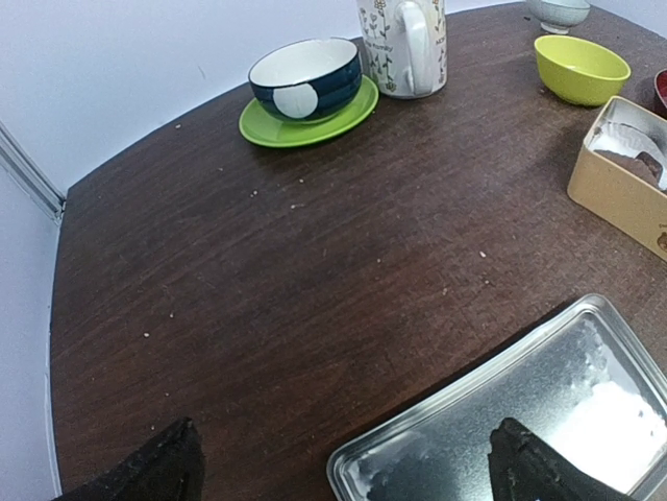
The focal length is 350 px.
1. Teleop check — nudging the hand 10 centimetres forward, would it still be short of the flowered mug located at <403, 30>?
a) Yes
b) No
a
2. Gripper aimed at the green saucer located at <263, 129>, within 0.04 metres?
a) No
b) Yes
a
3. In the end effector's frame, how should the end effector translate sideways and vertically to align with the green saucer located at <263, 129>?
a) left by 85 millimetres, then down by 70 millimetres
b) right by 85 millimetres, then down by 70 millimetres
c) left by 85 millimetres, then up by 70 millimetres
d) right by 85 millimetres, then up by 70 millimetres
c
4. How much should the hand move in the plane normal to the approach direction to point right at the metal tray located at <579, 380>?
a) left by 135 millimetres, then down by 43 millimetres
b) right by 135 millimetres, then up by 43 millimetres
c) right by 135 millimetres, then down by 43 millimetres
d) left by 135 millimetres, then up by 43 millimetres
c
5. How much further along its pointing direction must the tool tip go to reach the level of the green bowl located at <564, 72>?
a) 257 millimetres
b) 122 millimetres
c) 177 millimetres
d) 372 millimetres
a
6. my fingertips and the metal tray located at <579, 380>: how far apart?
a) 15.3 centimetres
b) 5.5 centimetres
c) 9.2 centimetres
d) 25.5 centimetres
a
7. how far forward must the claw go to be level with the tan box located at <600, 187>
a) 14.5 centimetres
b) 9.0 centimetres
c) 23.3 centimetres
a
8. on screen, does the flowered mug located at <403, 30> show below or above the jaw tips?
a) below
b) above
b
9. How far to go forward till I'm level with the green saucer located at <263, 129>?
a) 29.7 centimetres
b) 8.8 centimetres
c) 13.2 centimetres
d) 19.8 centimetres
a
